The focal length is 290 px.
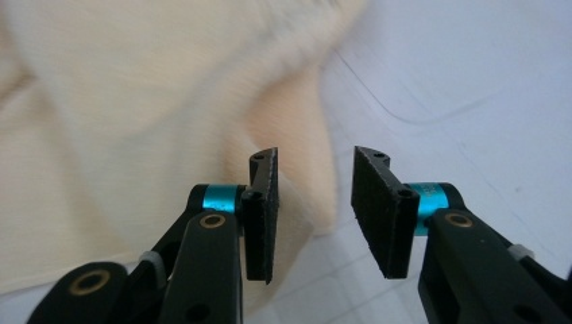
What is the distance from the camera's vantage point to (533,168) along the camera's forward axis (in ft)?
0.57

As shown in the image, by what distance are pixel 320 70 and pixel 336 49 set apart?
1.06 inches

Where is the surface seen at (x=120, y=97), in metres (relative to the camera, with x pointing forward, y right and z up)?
(0.193, -0.109, 0.042)

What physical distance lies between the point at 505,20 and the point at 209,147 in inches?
9.96

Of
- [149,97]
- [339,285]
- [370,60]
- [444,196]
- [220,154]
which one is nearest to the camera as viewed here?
[444,196]

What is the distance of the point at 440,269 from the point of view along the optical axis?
0.06m

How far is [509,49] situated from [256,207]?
0.25 m

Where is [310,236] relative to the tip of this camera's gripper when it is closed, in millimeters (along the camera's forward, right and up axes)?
(46, 5, -34)

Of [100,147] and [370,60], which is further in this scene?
[370,60]

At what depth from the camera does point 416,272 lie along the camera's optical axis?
14.8cm

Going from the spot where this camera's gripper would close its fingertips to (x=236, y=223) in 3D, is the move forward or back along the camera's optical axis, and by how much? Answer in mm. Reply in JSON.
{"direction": "back", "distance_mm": 44}

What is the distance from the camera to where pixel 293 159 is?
175mm

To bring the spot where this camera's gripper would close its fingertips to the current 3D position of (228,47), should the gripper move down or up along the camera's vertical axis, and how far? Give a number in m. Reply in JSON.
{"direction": "up", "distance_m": 0.083}

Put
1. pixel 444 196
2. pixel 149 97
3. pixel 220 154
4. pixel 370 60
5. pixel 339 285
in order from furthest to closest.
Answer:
pixel 370 60, pixel 149 97, pixel 220 154, pixel 339 285, pixel 444 196

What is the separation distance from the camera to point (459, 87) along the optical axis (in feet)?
0.67

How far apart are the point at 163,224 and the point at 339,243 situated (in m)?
0.10

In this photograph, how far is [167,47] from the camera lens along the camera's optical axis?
0.667 ft

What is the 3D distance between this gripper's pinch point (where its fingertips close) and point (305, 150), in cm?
6.7

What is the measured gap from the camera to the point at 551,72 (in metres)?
0.21

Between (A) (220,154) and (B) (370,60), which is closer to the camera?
(A) (220,154)

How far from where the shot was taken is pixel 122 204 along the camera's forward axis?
170 mm

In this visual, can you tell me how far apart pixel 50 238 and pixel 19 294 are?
0.096ft

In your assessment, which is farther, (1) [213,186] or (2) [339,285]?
(2) [339,285]

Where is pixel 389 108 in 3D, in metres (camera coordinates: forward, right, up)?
(0.197, 0.070, 0.036)

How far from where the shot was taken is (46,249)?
16.1 cm

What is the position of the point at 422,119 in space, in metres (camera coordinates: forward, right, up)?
(0.193, 0.091, 0.028)

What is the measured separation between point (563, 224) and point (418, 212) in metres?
0.15
